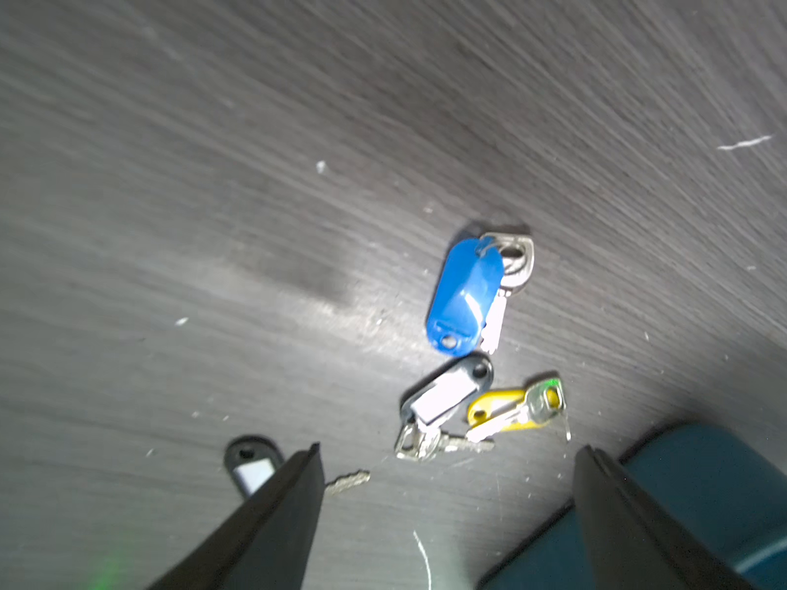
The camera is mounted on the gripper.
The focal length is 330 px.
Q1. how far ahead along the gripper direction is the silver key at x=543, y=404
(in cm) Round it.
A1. 6

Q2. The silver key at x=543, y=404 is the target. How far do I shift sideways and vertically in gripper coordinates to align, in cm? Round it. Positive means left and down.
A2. [-5, 4]

